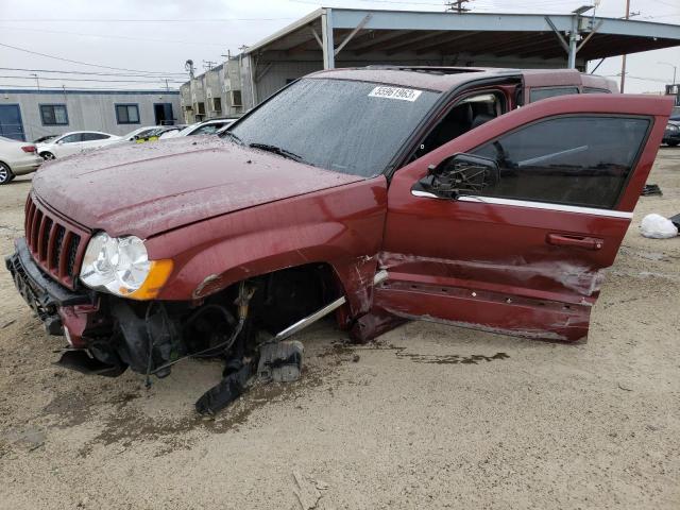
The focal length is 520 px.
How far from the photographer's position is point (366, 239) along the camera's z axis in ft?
9.27

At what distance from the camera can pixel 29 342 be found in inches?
135

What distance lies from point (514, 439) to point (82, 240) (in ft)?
7.27

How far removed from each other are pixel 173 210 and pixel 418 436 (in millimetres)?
1563

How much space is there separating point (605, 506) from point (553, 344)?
1.42 m

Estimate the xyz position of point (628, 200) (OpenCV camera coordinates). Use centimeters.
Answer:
(164, -31, 298)

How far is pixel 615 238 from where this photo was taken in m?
2.97

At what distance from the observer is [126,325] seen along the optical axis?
7.79 ft

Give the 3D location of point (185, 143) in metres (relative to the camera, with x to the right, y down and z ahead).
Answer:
(-1.08, -0.77, 3.65)

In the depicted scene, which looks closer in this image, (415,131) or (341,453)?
(341,453)

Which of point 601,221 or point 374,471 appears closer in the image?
point 374,471

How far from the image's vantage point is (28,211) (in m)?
3.15

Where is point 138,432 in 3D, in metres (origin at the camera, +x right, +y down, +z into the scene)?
(-0.98, 0.87, 2.55)

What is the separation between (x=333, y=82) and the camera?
3.81 meters

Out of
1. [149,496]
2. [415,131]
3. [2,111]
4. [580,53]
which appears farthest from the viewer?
[2,111]

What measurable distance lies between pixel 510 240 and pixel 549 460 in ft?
3.85

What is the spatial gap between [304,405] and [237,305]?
2.10 feet

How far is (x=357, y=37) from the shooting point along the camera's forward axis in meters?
18.5

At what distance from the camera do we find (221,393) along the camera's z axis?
2.71 meters

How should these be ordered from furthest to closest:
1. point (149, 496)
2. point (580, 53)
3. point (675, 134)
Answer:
point (580, 53) > point (675, 134) > point (149, 496)

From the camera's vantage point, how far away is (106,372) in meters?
2.53

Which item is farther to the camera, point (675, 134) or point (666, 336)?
point (675, 134)

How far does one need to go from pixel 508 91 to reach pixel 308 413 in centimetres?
239
